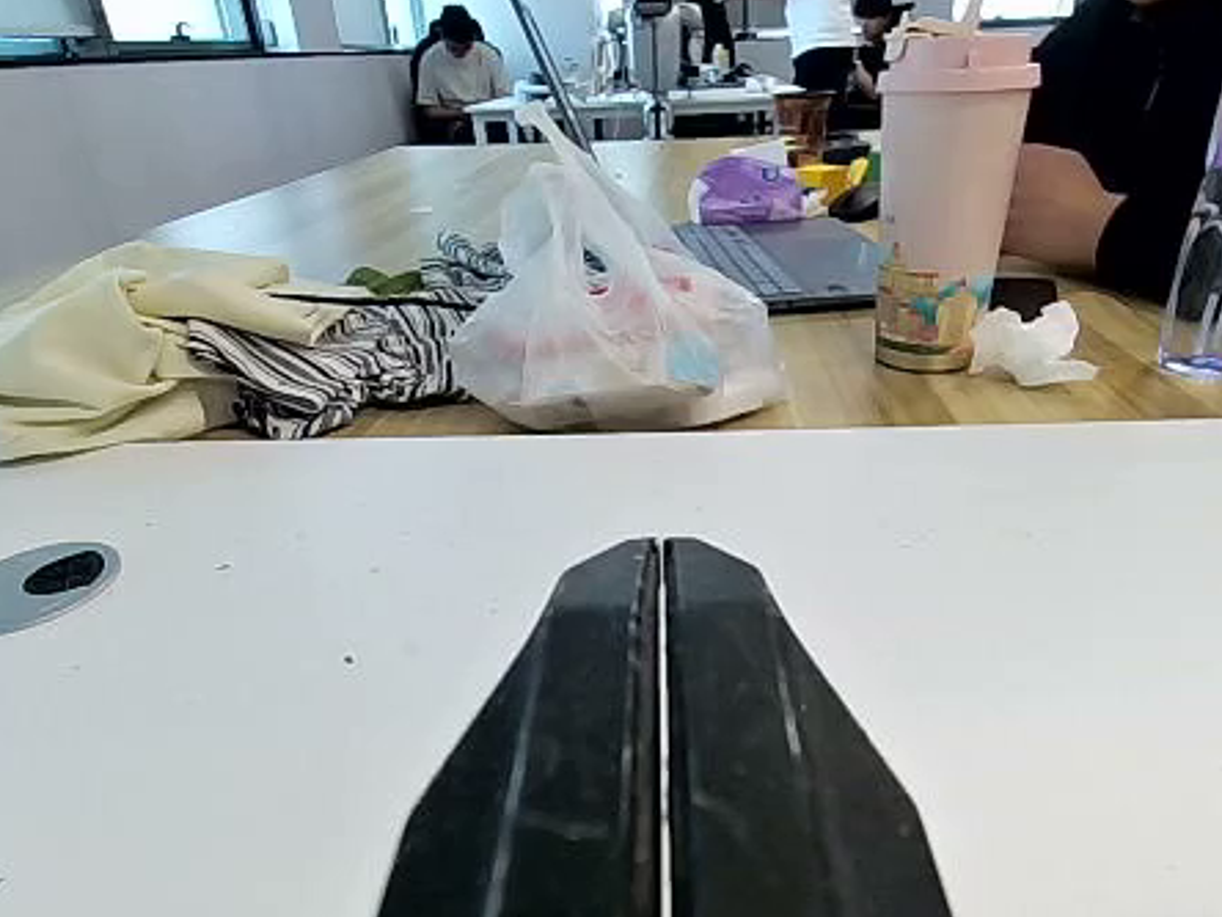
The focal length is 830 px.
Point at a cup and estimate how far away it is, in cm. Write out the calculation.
Position in the image: (956, 92)
Edges: (882, 200), (1008, 203)
Size in pixels = sqrt((1008 - 882)^2 + (203 - 200)^2) = 126 px
True size ≈ 7.1 cm
Depth = focal length * true size / size in pixels = 830 * 7.1 / 126 = 46.8 cm
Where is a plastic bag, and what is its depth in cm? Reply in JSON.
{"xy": [615, 329], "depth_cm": 45.3}
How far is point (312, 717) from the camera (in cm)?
25.6
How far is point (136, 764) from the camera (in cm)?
24.2
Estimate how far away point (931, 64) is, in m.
0.462
